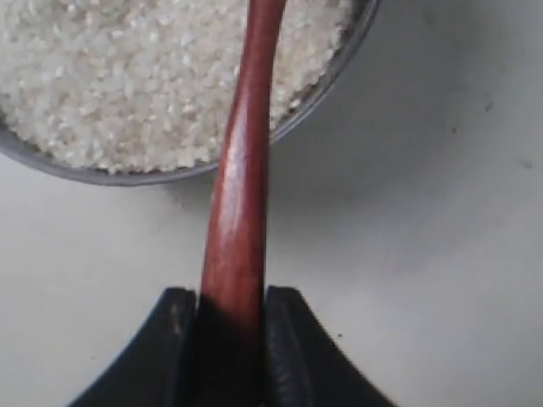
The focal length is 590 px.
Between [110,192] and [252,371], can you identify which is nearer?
[252,371]

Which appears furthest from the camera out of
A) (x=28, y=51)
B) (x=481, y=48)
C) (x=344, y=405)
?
(x=481, y=48)

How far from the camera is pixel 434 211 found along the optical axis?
0.22 meters

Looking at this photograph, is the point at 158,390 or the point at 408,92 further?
the point at 408,92

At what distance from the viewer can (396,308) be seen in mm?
224

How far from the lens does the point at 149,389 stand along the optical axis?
79mm

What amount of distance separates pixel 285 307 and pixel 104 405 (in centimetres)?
4.0

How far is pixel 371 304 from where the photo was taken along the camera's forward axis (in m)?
0.22

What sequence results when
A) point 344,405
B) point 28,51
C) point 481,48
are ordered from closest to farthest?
1. point 344,405
2. point 28,51
3. point 481,48

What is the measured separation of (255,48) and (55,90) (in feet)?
0.24

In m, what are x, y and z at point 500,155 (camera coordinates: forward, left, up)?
(0.222, -0.084, 0.018)

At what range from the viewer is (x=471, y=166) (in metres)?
0.22

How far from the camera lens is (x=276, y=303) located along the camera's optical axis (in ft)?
0.35

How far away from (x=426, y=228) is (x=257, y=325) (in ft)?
0.43

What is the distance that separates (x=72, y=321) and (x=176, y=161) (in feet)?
0.31

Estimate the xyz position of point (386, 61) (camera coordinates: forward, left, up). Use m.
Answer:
(0.221, -0.043, 0.053)

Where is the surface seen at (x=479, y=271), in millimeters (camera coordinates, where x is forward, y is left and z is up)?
(224, -76, -25)

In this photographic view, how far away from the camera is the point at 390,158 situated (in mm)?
222

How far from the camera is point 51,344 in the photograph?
22.5 cm

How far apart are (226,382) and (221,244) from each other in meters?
0.02

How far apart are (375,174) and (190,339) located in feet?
0.46

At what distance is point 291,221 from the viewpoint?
22.3 centimetres

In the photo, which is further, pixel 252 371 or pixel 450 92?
pixel 450 92
